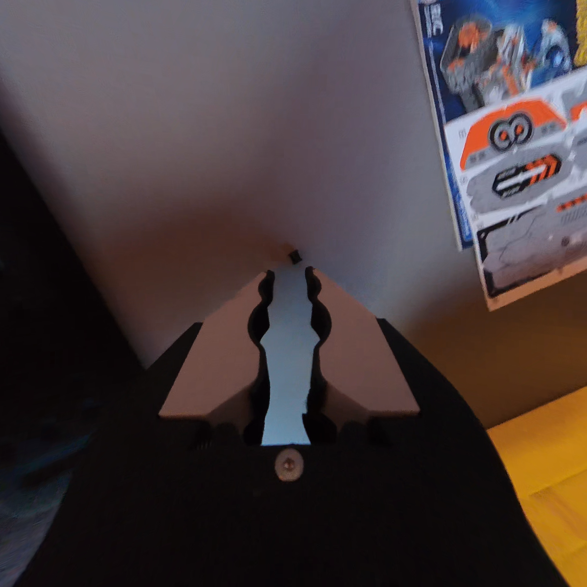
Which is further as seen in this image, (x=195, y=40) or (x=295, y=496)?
(x=195, y=40)

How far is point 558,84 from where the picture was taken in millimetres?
162

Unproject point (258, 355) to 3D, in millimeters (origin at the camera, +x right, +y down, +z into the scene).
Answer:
(-11, 20, 80)

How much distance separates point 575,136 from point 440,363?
18.1 cm

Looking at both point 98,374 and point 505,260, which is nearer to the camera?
point 98,374

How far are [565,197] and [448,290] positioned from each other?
10.4 cm

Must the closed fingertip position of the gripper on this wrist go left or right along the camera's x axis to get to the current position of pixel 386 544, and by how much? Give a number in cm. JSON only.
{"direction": "right", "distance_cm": 1.7}

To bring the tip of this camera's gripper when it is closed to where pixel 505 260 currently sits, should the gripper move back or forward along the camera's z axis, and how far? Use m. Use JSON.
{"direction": "forward", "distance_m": 0.023}

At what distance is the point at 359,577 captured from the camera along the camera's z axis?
38mm

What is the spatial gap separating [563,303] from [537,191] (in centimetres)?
8.7

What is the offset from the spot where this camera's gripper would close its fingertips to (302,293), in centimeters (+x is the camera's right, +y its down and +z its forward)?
(0.7, 1.3, 1.2)

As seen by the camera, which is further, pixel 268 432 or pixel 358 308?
pixel 268 432

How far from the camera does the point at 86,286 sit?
0.145 metres

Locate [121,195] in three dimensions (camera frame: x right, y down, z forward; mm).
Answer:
(-102, -58, 146)

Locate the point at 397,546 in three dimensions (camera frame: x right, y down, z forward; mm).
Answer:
(17, 41, 40)

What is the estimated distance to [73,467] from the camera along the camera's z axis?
14.1cm

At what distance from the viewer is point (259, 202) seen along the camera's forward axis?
0.508 ft

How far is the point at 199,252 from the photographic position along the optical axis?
6.08 inches

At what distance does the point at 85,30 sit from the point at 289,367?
0.741 feet

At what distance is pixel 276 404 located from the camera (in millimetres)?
172

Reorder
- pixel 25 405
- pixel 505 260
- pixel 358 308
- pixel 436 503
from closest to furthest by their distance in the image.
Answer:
1. pixel 436 503
2. pixel 358 308
3. pixel 25 405
4. pixel 505 260

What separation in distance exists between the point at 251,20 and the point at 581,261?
10.88 inches

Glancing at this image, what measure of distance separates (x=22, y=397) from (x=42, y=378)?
0.049ft

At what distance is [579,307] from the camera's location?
18.9 cm

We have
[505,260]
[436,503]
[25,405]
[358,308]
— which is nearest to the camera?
[436,503]

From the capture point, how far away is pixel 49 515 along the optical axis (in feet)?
0.671

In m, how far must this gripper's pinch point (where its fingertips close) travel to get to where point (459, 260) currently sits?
0.121
